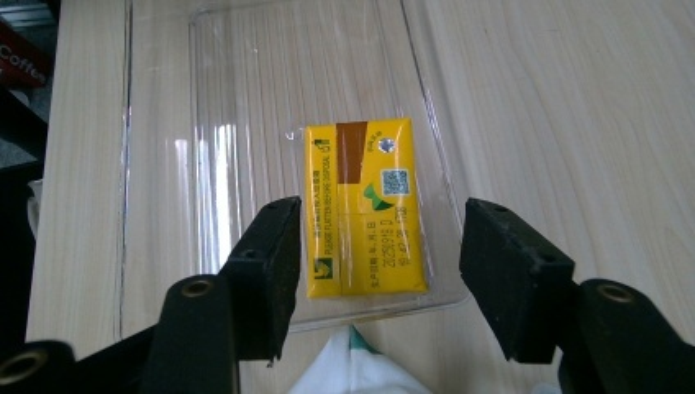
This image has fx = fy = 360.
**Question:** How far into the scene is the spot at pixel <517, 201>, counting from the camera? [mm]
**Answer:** Somewhere near 238 millimeters.

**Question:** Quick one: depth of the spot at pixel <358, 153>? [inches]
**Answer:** About 5.1 inches.

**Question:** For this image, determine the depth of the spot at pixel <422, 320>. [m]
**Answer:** Depth: 0.219 meters.

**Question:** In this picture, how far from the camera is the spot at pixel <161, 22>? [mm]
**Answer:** Estimated at 292 millimeters.

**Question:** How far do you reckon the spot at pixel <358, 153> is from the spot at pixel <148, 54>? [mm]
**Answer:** Somewhere around 246 millimeters.

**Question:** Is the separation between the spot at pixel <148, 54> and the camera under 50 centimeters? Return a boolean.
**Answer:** true

